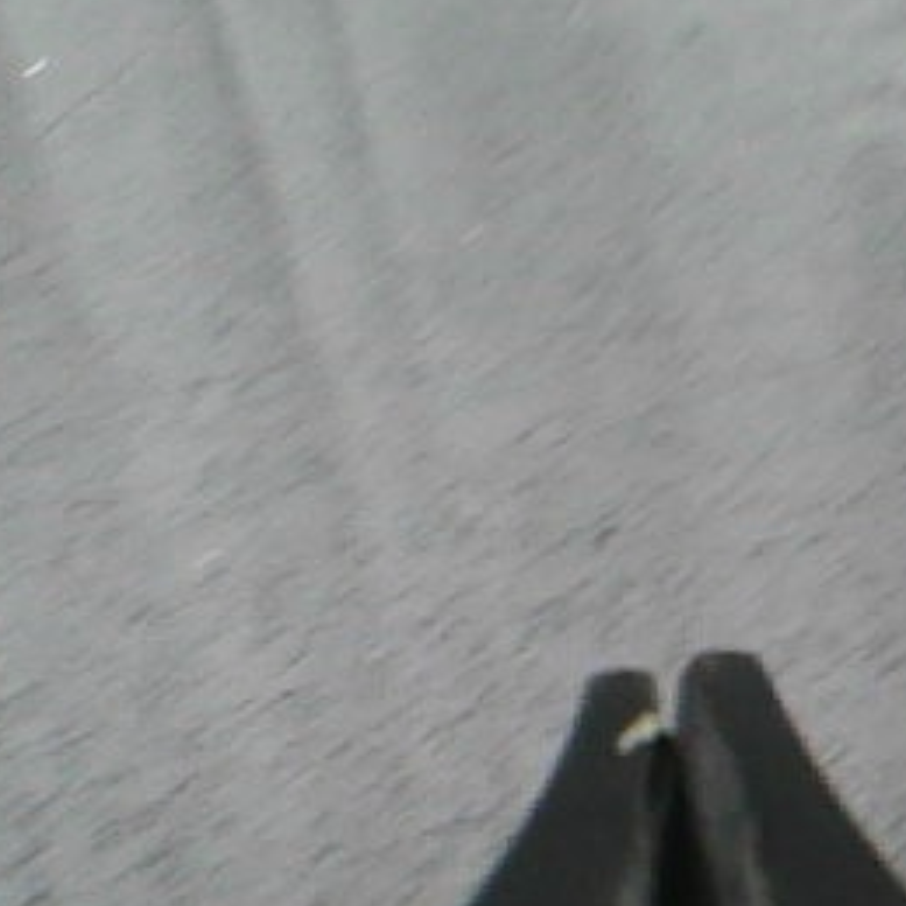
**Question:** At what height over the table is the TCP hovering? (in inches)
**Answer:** 4.2

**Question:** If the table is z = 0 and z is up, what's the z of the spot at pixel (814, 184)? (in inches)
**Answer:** 0.0

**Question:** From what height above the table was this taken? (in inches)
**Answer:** 7.4

